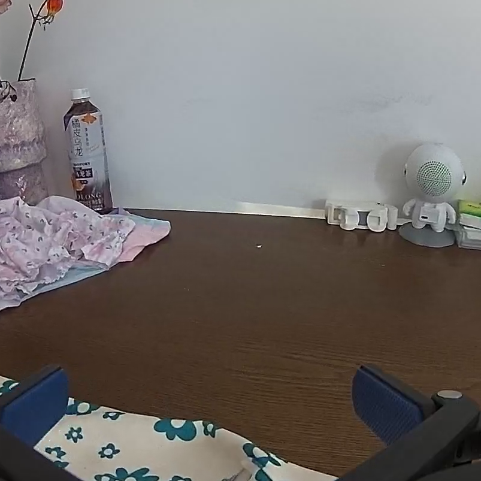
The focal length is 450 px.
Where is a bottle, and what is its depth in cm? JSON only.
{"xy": [84, 118], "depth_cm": 65.7}
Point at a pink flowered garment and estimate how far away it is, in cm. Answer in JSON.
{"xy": [7, 248], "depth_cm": 51.3}
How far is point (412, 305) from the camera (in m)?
0.430
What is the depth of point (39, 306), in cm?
47.4
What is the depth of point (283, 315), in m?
0.433
